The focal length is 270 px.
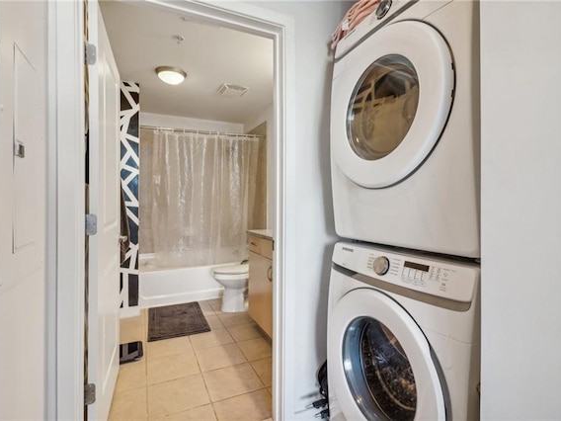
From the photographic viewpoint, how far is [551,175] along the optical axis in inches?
19.3

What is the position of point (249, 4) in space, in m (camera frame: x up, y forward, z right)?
(0.89, 1.16, -0.14)

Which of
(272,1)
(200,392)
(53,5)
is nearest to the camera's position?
(53,5)

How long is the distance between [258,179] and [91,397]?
2.79 m

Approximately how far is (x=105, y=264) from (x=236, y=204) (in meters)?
2.25

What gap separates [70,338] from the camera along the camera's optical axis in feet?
3.09

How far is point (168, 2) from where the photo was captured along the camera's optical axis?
1.07 m

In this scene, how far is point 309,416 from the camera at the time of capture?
4.29 feet

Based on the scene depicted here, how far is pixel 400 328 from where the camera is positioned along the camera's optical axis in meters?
0.79

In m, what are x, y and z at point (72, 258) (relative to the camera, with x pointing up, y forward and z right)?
(-0.17, 0.94, -0.73)

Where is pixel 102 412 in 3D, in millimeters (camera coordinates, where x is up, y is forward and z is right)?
(-852, 1130, -752)

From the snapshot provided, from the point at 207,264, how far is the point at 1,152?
2.67 meters

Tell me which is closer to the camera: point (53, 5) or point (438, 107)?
point (438, 107)

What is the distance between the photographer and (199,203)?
324 centimetres

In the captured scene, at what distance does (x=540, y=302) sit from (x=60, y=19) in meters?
1.54

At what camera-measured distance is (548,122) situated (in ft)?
1.63

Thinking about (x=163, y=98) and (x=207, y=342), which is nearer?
(x=207, y=342)

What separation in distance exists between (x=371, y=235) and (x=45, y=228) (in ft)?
3.72

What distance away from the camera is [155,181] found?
3.06 m

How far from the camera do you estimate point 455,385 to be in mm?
684

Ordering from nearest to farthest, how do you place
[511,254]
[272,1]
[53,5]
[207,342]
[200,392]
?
[511,254], [53,5], [272,1], [200,392], [207,342]

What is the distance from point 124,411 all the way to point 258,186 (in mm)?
2621

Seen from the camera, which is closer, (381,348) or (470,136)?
(470,136)
